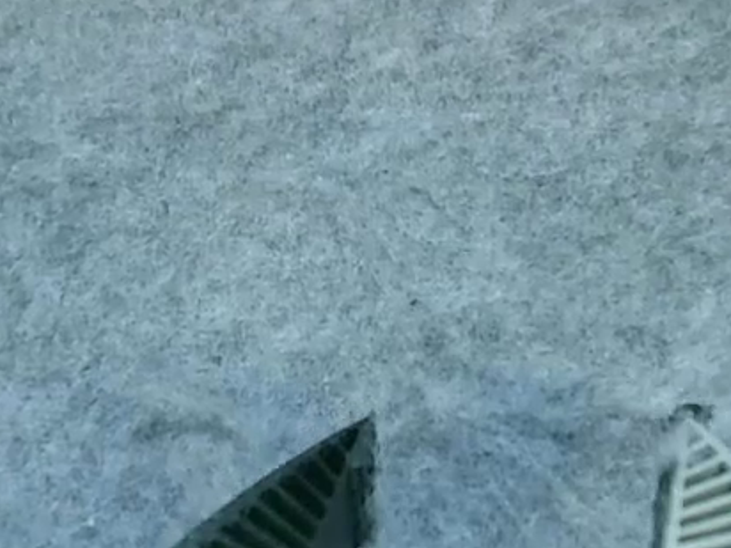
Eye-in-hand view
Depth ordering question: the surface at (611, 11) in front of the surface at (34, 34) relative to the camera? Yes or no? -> yes
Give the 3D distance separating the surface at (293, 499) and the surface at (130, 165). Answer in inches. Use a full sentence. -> The actual distance between the surface at (293, 499) and the surface at (130, 165) is close to 3.8 inches.
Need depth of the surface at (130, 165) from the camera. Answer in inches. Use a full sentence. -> Along the camera's viewing axis, the surface at (130, 165) is 7.0 inches out.
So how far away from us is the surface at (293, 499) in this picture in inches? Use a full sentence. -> The surface at (293, 499) sits 4.3 inches from the camera.
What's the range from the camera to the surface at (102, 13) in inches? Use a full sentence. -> The range from the camera to the surface at (102, 13) is 7.6 inches.
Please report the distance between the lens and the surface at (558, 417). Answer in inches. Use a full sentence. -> From where the picture was taken, the surface at (558, 417) is about 5.5 inches away.
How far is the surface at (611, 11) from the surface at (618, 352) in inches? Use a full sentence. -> The straight-line distance between the surface at (611, 11) and the surface at (618, 352) is 2.7 inches.
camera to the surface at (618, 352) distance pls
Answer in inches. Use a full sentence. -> The surface at (618, 352) is at a depth of 5.6 inches.
